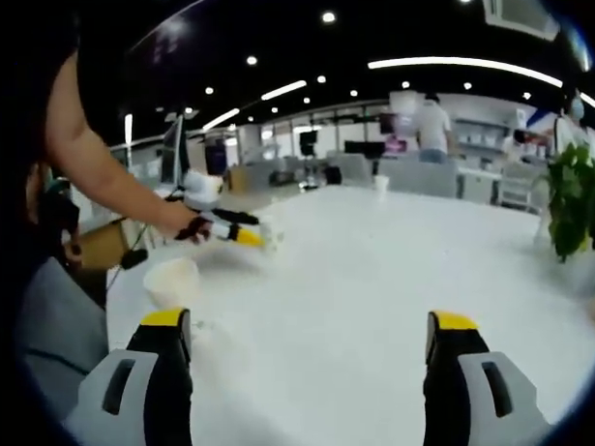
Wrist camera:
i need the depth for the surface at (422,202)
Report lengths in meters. Roughly 0.755 meters from the viewpoint.
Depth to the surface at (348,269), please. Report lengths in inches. 14.7 inches from the camera.
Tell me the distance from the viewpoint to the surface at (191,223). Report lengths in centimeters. Approximately 35.4 centimeters.
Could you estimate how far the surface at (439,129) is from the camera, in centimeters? I'd say 165.9 centimeters.
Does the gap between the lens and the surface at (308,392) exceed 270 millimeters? No.
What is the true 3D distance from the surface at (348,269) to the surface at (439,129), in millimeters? Roughly 2226 millimeters in a straight line.
